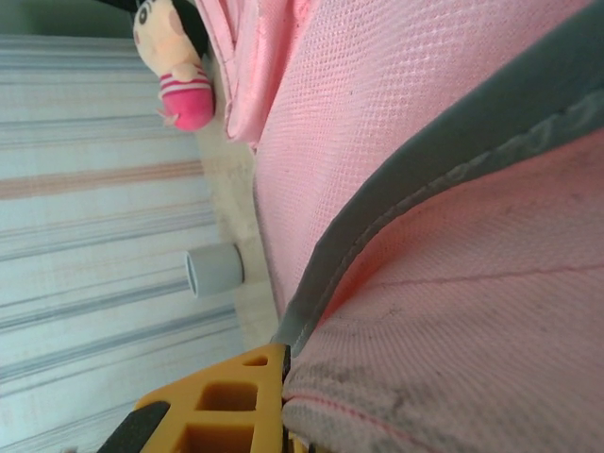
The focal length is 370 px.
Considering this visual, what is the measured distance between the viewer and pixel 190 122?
20.84 inches

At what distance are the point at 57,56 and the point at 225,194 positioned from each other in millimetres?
433

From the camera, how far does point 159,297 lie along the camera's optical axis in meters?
0.68

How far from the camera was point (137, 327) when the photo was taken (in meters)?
0.66

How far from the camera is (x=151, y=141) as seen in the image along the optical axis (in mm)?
726

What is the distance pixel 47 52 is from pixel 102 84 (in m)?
0.10

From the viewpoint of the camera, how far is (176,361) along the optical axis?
26.50 inches

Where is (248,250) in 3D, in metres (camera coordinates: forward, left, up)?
(0.531, 0.073, -0.038)

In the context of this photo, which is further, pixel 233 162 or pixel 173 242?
pixel 173 242

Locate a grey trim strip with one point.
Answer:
(444, 160)

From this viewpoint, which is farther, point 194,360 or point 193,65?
point 194,360

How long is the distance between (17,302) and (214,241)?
334 millimetres

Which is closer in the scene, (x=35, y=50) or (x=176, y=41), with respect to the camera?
(x=176, y=41)

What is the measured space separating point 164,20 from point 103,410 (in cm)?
60.9

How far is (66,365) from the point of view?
23.86 inches

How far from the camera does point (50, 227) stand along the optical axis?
2.078ft

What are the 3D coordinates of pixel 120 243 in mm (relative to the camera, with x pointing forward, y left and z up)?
(673, 326, -34)

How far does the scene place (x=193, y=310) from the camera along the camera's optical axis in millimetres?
701
